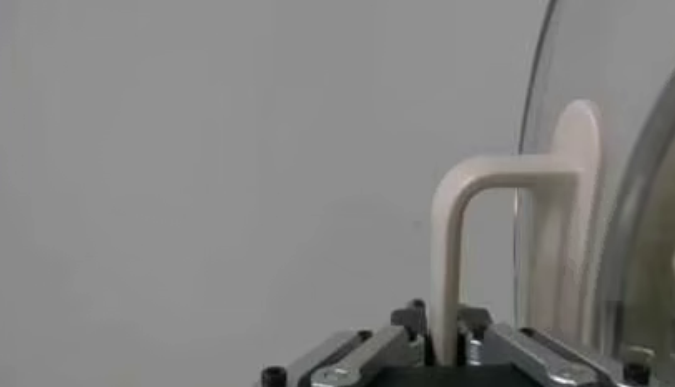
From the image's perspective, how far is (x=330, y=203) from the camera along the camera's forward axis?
502 mm

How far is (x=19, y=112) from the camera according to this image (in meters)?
0.509

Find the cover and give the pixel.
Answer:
[579,235]

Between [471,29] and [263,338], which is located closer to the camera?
[471,29]

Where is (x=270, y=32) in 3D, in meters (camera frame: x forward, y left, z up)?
(0.479, 0.056, 0.139)

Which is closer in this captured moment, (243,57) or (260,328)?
(243,57)

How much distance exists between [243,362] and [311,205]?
0.555ft

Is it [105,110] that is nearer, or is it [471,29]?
[471,29]

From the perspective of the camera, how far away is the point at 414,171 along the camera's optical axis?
1.606 feet

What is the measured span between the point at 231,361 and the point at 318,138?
9.06 inches

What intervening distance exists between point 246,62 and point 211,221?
0.147 m

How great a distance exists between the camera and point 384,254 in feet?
1.663

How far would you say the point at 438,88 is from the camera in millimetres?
474

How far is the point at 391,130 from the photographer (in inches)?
19.09

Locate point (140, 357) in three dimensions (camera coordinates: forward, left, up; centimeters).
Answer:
(54.8, 18.5, -15.6)

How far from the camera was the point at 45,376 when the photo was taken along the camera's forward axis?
0.560 meters

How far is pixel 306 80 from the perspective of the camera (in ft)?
1.588

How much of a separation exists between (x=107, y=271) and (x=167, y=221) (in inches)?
2.93
